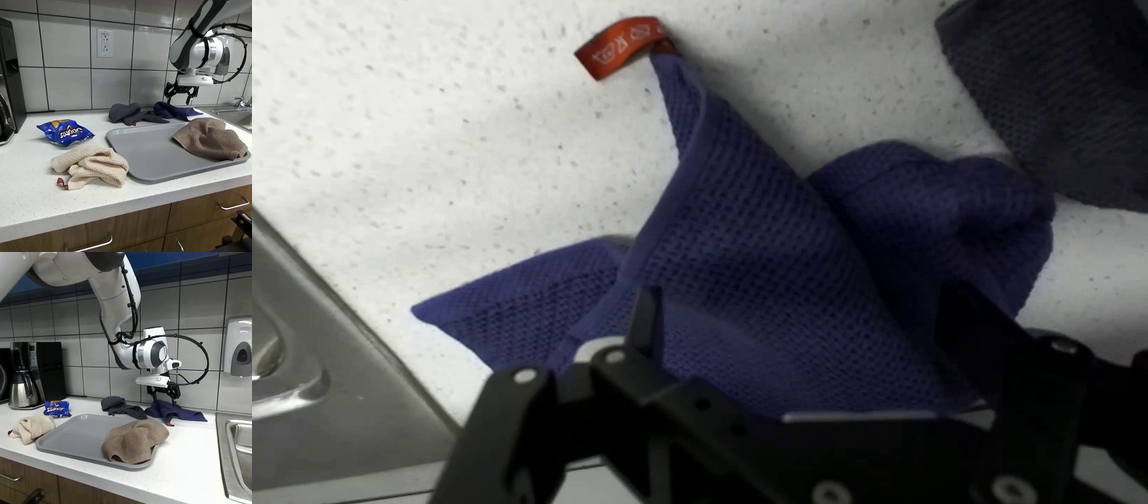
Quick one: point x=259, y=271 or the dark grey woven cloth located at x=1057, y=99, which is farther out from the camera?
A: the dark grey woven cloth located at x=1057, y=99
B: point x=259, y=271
B
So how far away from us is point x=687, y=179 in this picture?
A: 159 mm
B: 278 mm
A
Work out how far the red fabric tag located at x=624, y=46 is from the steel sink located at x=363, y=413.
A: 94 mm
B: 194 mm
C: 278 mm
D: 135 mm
C
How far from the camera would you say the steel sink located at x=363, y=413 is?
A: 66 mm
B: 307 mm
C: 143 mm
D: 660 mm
B
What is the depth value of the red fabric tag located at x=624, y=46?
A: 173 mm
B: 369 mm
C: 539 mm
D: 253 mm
A
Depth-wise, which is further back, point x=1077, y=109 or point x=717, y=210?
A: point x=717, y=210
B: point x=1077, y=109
B
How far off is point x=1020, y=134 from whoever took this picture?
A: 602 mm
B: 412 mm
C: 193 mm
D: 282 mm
C
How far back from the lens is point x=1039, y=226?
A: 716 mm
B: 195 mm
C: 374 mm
B
